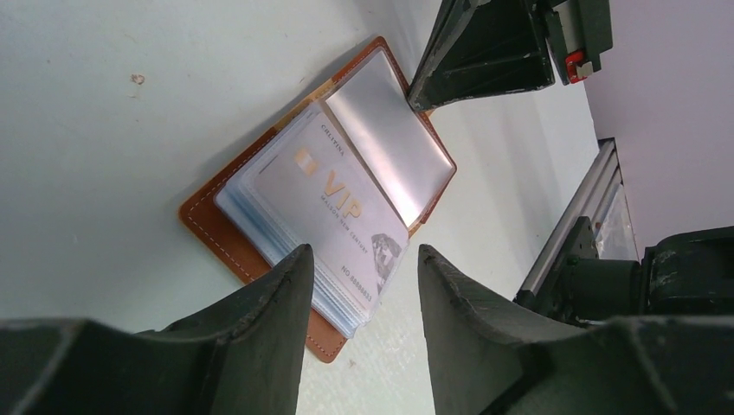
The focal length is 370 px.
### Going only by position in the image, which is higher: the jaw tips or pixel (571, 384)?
The jaw tips

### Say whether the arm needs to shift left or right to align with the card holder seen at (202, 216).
Left

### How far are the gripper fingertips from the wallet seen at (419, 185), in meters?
Around 0.096m

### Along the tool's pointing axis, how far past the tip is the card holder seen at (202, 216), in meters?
Around 0.011m

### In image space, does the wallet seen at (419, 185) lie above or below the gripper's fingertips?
Above

